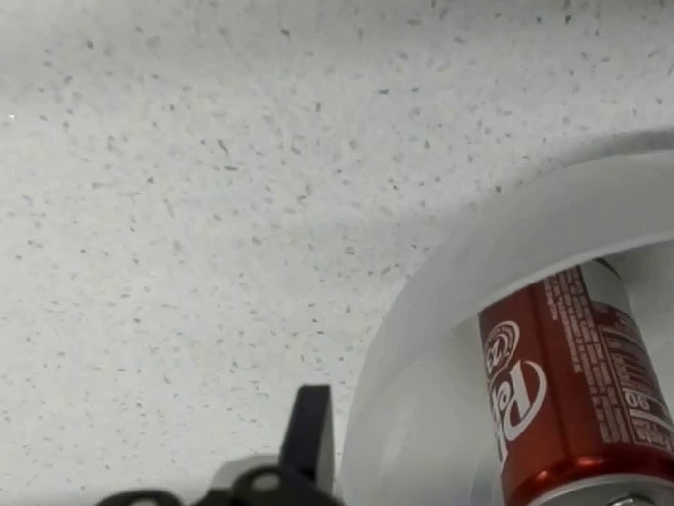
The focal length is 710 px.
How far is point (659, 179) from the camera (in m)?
0.179
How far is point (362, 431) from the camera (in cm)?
20.9
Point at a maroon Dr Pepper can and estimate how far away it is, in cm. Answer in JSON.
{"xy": [576, 406], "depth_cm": 21.2}
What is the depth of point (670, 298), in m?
0.291
